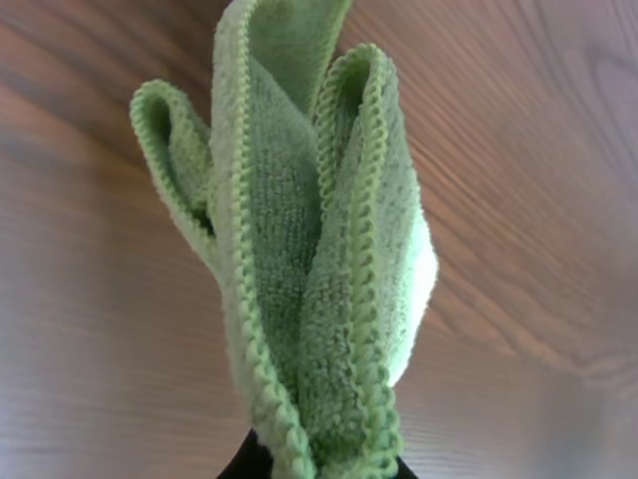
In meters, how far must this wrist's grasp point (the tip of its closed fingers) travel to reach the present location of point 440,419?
0.250

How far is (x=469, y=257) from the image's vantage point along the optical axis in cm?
29.6

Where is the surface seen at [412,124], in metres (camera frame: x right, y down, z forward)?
(0.052, -0.064, 0.243)

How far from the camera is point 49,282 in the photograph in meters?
0.151

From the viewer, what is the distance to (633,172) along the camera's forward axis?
43.5 centimetres

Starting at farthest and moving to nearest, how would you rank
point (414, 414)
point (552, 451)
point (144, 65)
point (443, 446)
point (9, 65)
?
point (552, 451) → point (443, 446) → point (414, 414) → point (144, 65) → point (9, 65)

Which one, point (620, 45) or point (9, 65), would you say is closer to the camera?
point (9, 65)

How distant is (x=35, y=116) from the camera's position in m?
0.140

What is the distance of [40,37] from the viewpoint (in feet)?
0.452

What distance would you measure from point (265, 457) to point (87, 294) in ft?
0.414

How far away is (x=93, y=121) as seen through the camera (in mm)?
151

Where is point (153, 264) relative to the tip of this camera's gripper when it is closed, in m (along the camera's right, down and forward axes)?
(-0.063, -0.024, 0.076)

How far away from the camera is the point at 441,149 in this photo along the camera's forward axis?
0.857 ft

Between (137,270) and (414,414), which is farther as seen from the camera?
(414,414)

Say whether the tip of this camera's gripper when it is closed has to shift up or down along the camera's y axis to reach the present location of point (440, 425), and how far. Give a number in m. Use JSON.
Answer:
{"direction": "down", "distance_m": 0.099}

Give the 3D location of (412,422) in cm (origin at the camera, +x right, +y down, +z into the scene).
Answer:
(6.3, 12.2, 29.0)

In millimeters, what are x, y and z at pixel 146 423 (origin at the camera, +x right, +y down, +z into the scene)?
(-73, 78, 180)

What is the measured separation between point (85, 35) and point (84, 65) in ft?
0.033

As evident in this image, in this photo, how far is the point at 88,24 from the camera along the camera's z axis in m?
0.145

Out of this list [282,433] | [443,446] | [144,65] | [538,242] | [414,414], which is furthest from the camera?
[538,242]

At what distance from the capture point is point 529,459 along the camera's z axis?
40.5 cm

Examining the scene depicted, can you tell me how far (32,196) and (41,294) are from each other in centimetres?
3.5

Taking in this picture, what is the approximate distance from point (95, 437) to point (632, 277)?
0.534m

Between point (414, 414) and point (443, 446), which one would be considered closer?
point (414, 414)

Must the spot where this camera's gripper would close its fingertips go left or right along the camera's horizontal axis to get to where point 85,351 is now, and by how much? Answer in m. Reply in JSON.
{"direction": "left", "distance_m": 0.086}

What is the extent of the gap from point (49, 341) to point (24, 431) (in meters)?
0.035

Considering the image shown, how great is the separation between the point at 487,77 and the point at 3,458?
1.022ft
